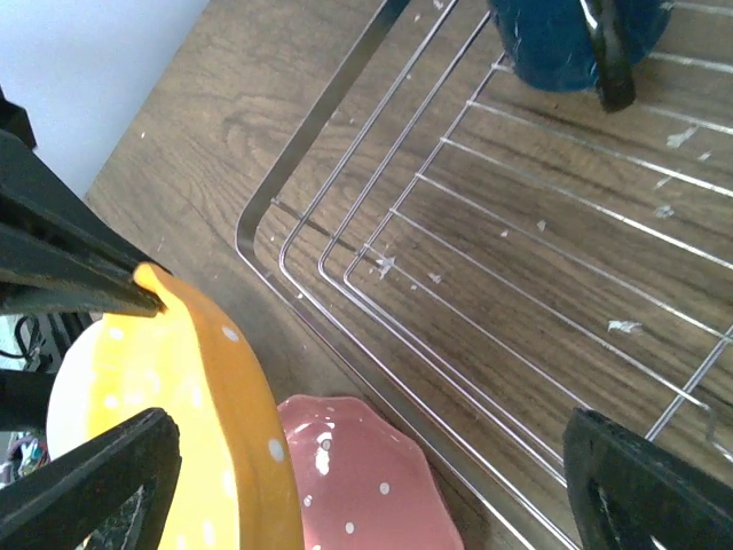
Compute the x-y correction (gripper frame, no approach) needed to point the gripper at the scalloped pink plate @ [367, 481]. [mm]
2 mm left, then 160 mm down
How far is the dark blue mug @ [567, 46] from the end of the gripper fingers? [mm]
231 mm
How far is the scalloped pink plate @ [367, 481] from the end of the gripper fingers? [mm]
201 mm
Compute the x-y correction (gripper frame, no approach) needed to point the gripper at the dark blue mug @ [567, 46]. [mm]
102 mm right, then 82 mm up
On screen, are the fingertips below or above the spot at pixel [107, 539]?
above
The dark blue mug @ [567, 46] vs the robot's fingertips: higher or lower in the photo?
higher
